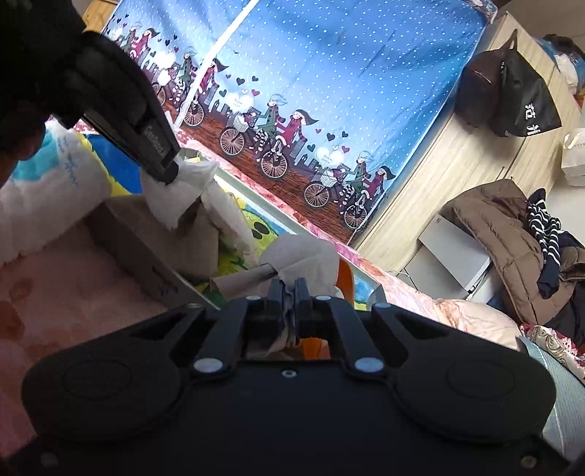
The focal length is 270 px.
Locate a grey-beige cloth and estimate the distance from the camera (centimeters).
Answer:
(304, 256), 16.8 centimeters

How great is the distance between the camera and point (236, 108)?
2.921ft

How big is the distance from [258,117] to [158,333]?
92.3 cm

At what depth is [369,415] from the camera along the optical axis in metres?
0.041

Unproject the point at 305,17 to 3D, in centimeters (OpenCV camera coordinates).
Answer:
(5.6, -73.9, 77.1)

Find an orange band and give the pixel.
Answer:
(346, 278)

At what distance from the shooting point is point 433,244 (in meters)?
0.876

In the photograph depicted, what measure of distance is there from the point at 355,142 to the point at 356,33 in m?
0.416

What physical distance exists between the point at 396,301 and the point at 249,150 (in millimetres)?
735

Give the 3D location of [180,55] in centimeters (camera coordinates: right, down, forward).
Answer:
(-41.5, -63.7, 82.9)

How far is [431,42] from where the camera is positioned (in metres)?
0.777

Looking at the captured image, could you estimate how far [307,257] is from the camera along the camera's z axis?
16.7 cm

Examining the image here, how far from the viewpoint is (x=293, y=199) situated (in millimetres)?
1003

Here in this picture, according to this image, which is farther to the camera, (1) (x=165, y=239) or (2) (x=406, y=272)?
(2) (x=406, y=272)

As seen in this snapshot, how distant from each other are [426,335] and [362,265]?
0.395m

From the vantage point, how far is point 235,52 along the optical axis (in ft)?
2.688

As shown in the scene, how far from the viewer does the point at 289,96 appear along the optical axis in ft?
2.871

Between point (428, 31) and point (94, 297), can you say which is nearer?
point (94, 297)

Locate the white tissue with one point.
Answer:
[176, 193]

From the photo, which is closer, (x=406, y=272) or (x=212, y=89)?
(x=212, y=89)
